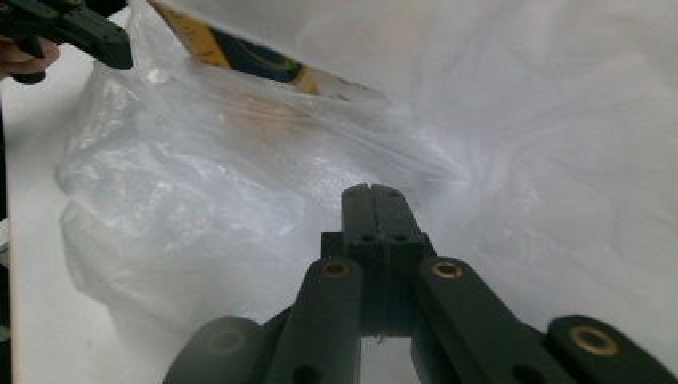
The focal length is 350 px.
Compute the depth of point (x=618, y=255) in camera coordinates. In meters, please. The depth at point (x=618, y=255) is 0.138 m.
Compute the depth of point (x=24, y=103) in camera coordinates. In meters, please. The depth at point (x=24, y=103) is 0.370 m.
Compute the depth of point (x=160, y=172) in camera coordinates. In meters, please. The depth at point (x=160, y=172) is 0.226 m.
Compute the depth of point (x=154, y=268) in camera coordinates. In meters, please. The depth at point (x=154, y=268) is 0.180 m.
